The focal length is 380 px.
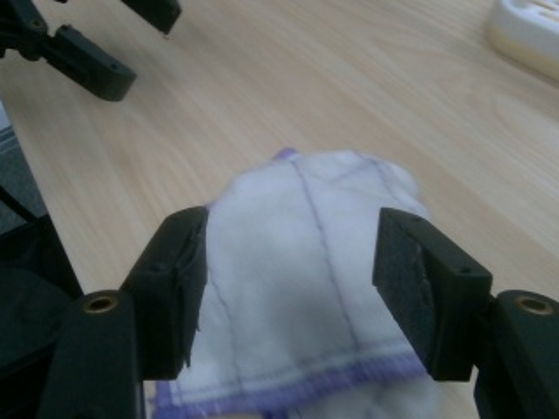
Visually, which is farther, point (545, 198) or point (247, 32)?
point (247, 32)

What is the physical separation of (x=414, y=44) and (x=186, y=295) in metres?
0.26

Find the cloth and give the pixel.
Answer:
(306, 262)

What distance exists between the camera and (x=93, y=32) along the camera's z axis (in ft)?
0.95

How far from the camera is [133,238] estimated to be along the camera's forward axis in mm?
191

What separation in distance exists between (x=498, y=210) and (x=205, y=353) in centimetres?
15.7

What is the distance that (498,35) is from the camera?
0.846 ft

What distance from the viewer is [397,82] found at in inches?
9.79

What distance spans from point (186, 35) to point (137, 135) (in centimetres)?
10.3

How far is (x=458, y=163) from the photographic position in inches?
8.36

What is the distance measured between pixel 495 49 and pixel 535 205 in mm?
126

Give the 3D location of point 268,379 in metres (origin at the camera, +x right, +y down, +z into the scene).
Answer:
(-0.004, 0.062, 0.137)

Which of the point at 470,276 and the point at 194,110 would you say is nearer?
the point at 470,276

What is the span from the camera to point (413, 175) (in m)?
0.21

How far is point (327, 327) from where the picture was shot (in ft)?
0.46

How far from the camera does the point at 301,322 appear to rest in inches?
5.64

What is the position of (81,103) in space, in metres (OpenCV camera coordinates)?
(-0.133, -0.071, 0.246)

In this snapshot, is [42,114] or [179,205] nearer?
[179,205]
